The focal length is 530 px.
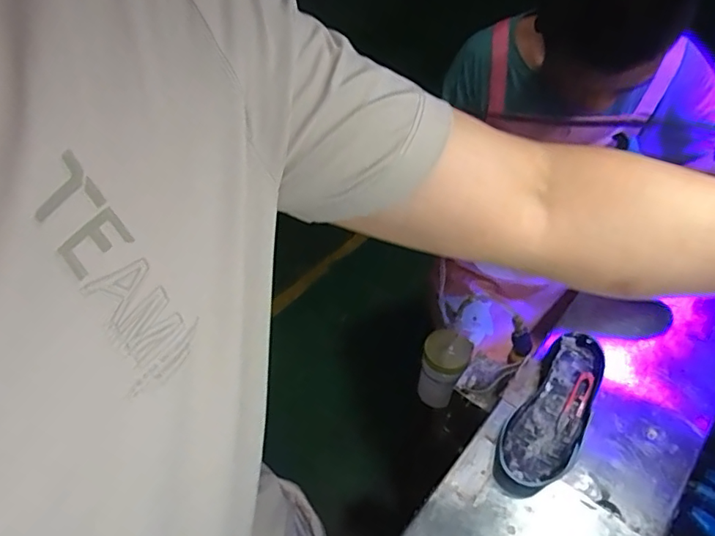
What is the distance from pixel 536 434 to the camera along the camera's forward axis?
0.708 meters

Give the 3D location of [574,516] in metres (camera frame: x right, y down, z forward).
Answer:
(0.265, 0.304, 0.653)

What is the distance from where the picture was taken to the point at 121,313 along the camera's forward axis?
217 millimetres

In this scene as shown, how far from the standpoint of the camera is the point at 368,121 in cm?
27.5

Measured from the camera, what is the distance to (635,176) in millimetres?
324

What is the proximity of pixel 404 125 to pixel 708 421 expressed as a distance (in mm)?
712

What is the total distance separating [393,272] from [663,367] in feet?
3.672

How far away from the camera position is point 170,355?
0.240 meters

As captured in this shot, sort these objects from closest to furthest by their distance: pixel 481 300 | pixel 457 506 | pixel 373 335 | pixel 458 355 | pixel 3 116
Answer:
pixel 3 116 < pixel 457 506 < pixel 458 355 < pixel 481 300 < pixel 373 335

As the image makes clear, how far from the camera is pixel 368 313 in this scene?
190.6 cm

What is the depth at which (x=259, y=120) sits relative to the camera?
0.821 feet

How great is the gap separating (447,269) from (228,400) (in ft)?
2.887

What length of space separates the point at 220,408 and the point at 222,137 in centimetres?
13.4

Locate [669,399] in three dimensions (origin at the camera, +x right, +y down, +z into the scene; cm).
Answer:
(44.3, 18.7, 75.8)

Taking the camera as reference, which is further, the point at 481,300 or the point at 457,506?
the point at 481,300

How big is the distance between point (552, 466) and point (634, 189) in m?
0.476

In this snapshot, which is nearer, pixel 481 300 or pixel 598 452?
pixel 598 452

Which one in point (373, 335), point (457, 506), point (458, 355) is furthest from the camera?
point (373, 335)

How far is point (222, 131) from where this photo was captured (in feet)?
0.781

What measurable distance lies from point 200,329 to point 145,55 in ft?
0.394

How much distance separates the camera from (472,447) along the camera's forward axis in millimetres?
712

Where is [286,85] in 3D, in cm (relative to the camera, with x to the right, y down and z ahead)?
(-3.4, -8.7, 25.5)

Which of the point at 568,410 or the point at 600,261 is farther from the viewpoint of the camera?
the point at 568,410
